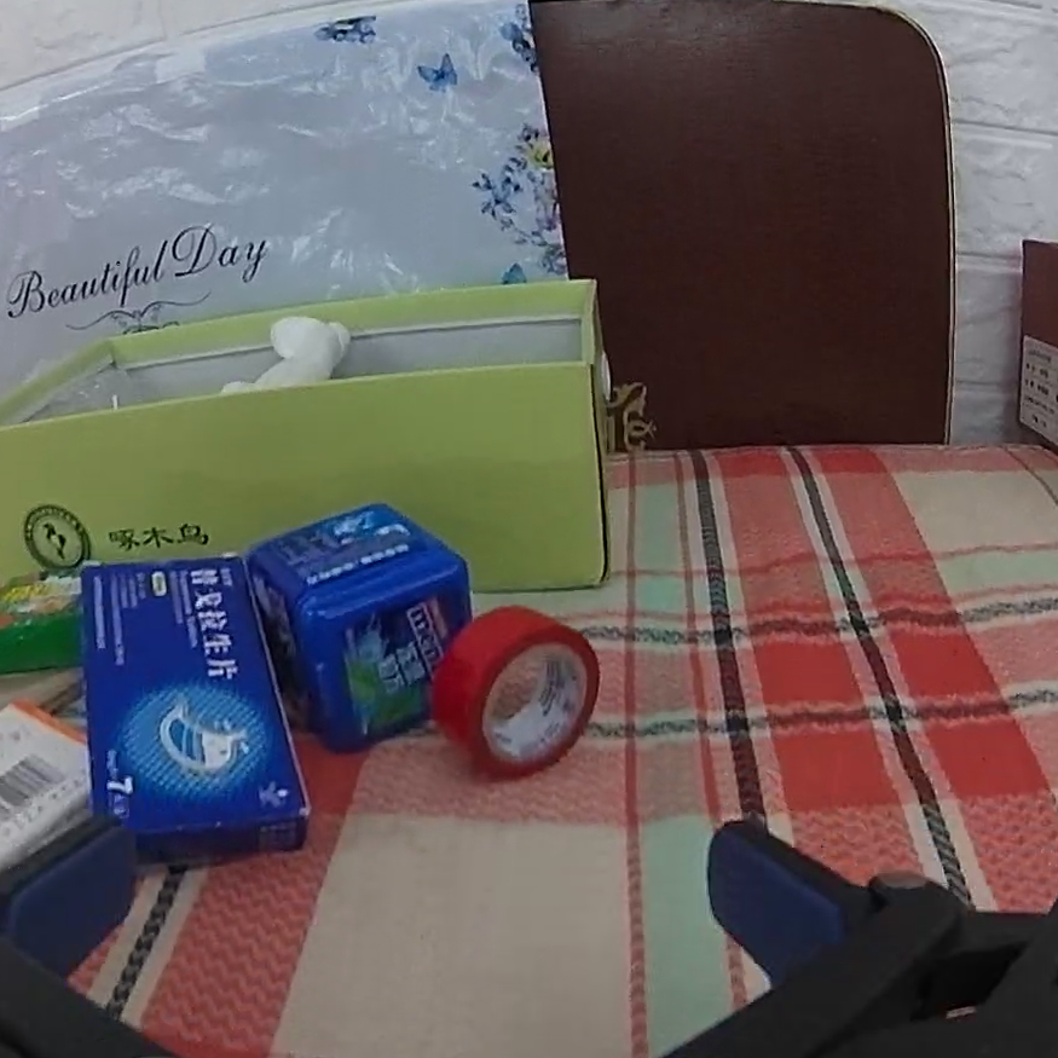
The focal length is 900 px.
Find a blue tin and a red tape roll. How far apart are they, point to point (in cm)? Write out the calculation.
Blue tin: at (368, 634), depth ≈ 25.5 cm
Red tape roll: at (519, 688), depth ≈ 24.3 cm
Offset in the image plane ≈ 4.4 cm
Depth offset = 25.5 - 24.3 = 1.2 cm
Straight-line distance = sqrt(offset in the image plane^2 + depth offset^2) = sqrt(4.4^2 + 1.2^2) = 4.6 cm
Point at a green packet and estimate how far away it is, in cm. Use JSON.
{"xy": [17, 628], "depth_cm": 30.9}
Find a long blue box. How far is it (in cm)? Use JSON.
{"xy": [186, 706], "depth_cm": 23.9}
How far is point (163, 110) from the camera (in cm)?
41.6
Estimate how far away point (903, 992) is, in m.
0.070
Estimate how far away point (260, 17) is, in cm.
40.6
